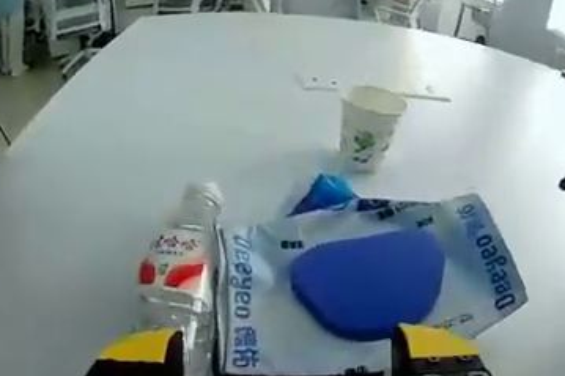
Looking at the paper cup, how wide is it (centimetres)? Round it.

About 6 cm

How far off is the wipes bag from whoever took this picture (centimetres)? Round it.

About 20 cm

